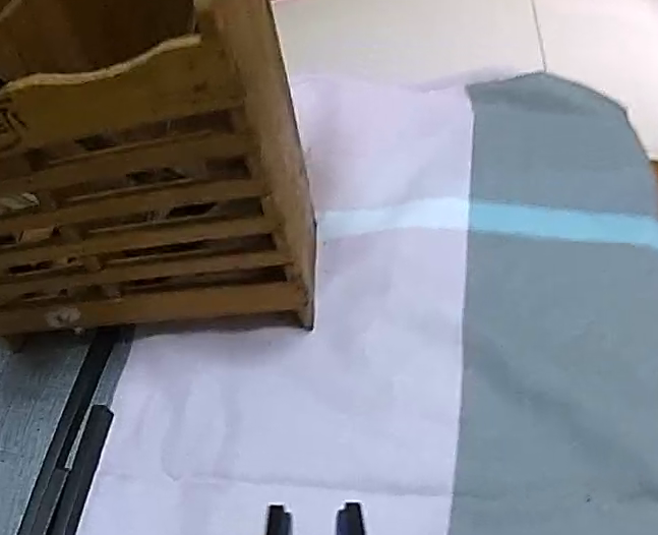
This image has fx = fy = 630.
Measured in 3D, the distance from the spot at pixel (196,286) to the spot at pixel (121,193) is 49 mm.
The camera's distance to the spot at pixel (361,337) is greater than its distance to the spot at pixel (48,20) by 50 mm.
Of the spot at pixel (196,286) and the spot at pixel (121,193), nearest the camera position is the spot at pixel (121,193).
Between the spot at pixel (118,498) and the spot at pixel (45,45), the one that lies farther from the camera is the spot at pixel (118,498).
Measured in 3D, the distance from the spot at pixel (361,337) to the spot at pixel (48,20) is 151 mm.
In this image, the depth of the spot at pixel (400,414) is roughly 200 mm.
The 3D distance between the spot at pixel (400,414) and the spot at pixel (118,498) comes to 101 mm.
